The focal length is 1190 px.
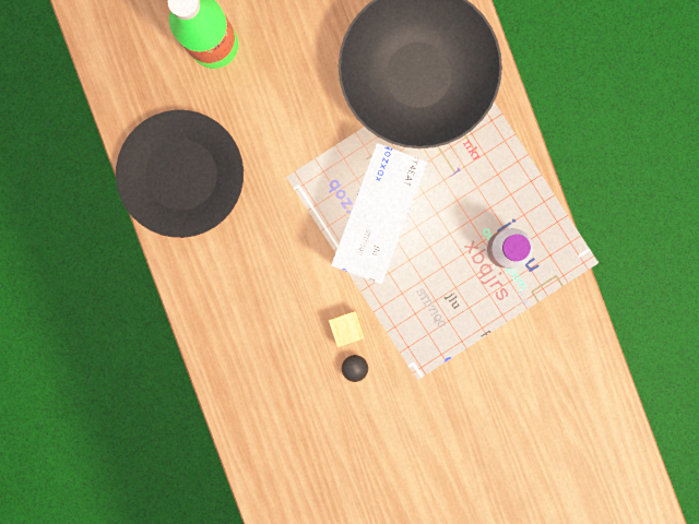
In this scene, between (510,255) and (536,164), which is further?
(536,164)

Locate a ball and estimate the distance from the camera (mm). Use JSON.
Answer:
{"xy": [354, 368], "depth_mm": 1404}

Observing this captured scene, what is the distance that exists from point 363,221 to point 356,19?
237mm

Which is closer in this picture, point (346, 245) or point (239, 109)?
point (346, 245)

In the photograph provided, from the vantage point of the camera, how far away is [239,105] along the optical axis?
1441 millimetres

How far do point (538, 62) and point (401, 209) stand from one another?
3.663ft

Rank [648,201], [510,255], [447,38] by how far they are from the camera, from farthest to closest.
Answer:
1. [648,201]
2. [447,38]
3. [510,255]

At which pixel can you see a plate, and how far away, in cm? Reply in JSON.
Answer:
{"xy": [179, 174], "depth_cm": 143.8}

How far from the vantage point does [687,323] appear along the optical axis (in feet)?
7.72

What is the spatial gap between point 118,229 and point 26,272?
0.660ft

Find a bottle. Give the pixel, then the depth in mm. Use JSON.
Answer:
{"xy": [203, 32], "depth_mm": 1278}

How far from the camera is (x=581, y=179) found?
2.36 meters

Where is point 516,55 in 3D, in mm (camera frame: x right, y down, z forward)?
(332, -412, 2362)

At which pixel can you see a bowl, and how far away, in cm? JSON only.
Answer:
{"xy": [419, 70], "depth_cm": 143.2}

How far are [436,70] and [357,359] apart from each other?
1.181ft

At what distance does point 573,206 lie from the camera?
2.36m

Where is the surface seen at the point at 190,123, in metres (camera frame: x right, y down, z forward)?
(-0.190, -0.165, 1.429)

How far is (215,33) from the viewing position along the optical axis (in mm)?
1295

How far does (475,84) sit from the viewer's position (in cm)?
141.3

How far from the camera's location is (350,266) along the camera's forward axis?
4.418 feet

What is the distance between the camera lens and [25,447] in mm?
2381
